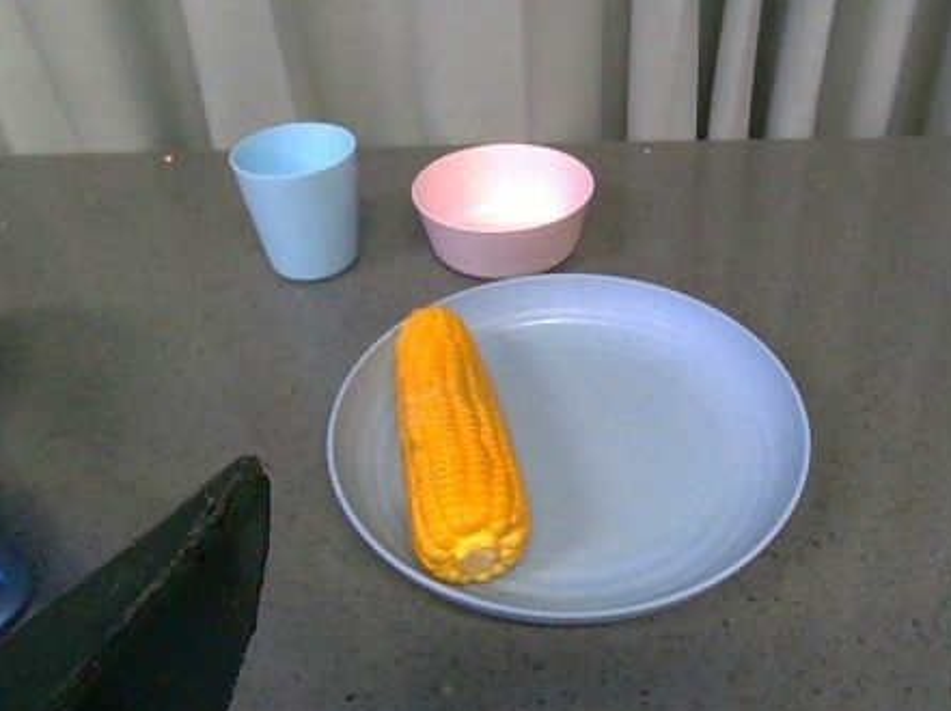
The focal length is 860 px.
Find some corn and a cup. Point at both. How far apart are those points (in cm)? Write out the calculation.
Corn: pixel (466, 490), depth ≈ 33.9 cm
Cup: pixel (287, 188), depth ≈ 49.6 cm
Offset across the image ≈ 18.1 cm
Depth offset = 49.6 − 33.9 = 15.7 cm
Straight-line distance = √(offset across the image² + depth offset²) = √(18.1² + 15.7²) = 24.0 cm
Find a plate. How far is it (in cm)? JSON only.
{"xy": [658, 419], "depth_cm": 42.8}
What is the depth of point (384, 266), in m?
0.558
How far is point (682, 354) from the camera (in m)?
0.459
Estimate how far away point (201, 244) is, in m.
0.581
